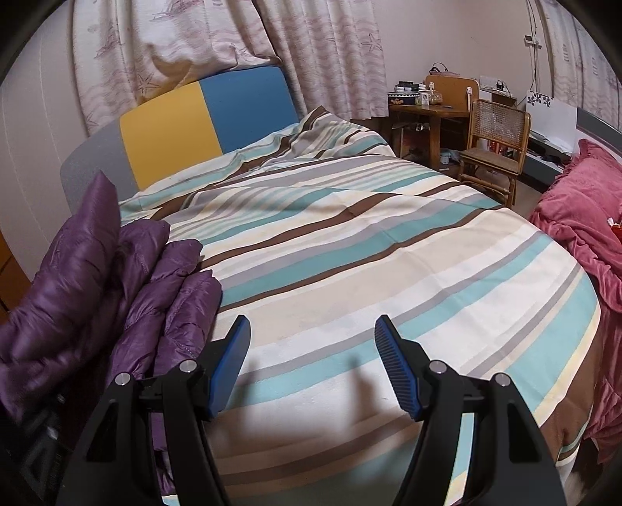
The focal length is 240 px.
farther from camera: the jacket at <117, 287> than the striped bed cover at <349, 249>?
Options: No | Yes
No
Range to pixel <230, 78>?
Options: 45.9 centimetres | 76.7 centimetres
76.7 centimetres
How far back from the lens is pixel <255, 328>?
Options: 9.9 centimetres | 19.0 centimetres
19.0 centimetres
